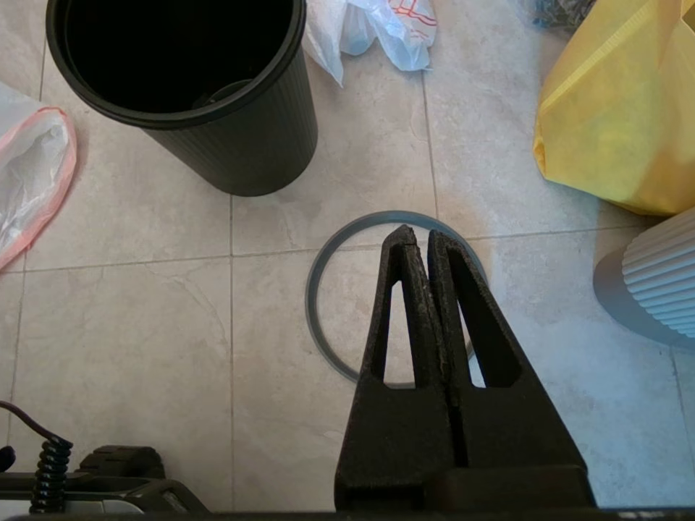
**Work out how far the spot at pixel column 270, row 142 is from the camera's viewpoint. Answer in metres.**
0.563 m

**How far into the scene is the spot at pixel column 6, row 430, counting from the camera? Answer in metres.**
0.672 m

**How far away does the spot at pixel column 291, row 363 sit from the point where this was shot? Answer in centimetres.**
65.3 cm

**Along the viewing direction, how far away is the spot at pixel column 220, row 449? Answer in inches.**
25.1 in

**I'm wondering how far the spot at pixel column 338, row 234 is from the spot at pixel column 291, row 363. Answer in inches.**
7.7 in

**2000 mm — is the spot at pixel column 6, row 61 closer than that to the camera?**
yes

